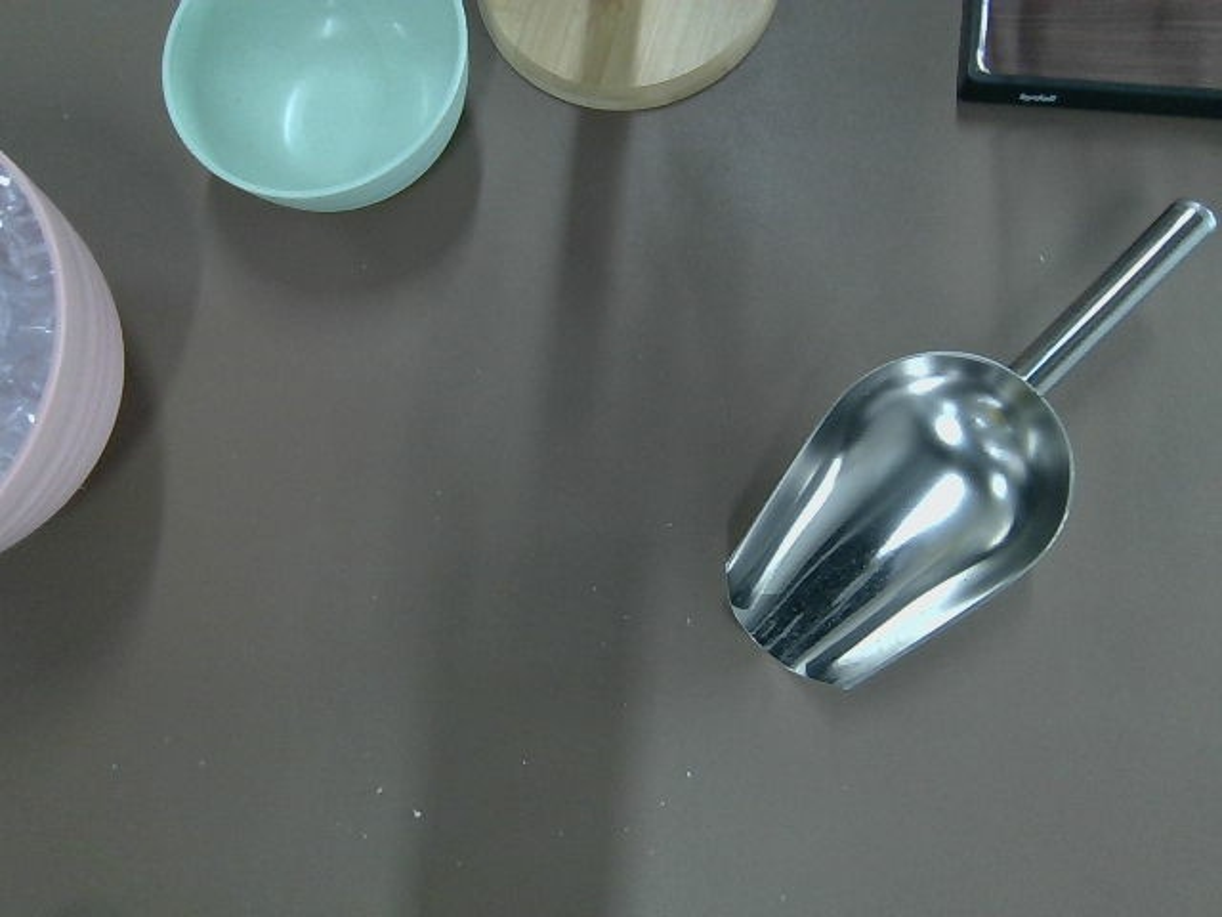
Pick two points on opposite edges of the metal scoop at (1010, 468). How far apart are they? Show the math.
Physical span ≈ 8.3 cm
Opposite edges: (930, 353), (1056, 533)
Span in the image = sqrt((1056 - 930)^2 + (533 - 353)^2) = 220 px
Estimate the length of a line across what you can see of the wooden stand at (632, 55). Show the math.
Physical span ≈ 11.6 cm
Opposite edges: (503, 55), (745, 55)
Span in the image = 745 - 503 = 242 px
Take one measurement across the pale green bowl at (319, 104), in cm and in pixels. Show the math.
Physical span ≈ 12.7 cm
Opposite edges: (167, 105), (463, 105)
Span in the image = 463 - 167 = 296 px
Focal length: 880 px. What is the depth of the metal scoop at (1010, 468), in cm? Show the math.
Distance = focal length * physical span / span in the image = 880 * 8.3 / 220 = 33.2 cm
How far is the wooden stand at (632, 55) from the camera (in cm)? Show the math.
Distance = focal length * physical span / span in the image = 880 * 11.6 / 242 = 42.2 cm
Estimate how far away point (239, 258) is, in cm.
42.7
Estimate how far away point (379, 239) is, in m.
0.42
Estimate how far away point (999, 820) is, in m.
0.36
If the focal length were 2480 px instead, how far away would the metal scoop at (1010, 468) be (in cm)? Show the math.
Distance = focal length * physical span / span in the image = 2480 * 8.3 / 220 = 93.6 cm
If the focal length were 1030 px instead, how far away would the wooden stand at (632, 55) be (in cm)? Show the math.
Distance = focal length * physical span / span in the image = 1030 * 11.6 / 242 = 49.4 cm
